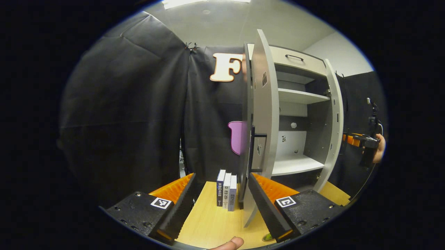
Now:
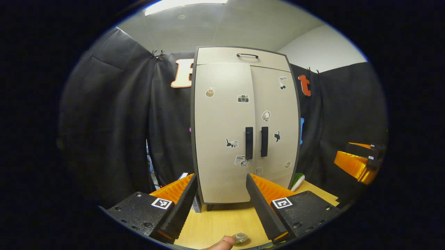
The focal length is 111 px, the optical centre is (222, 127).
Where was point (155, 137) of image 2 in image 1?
[190, 131]
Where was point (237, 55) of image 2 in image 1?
[286, 55]
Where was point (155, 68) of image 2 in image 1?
[190, 60]
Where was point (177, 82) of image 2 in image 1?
[216, 75]
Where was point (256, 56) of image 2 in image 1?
[301, 59]
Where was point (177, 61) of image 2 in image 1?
[214, 55]
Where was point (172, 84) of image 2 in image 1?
[211, 78]
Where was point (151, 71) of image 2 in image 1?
[187, 62]
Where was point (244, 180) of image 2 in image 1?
hidden
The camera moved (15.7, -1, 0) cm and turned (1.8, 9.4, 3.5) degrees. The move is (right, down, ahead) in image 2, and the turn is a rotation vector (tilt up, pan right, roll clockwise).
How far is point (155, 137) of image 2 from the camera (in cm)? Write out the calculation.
In image 1: (190, 131)
Lens distortion: too large to triangulate
Depth: about 73.1 cm
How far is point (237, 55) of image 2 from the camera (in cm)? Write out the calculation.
In image 1: (286, 55)
Lens distortion: too large to triangulate
Depth: about 45.4 cm
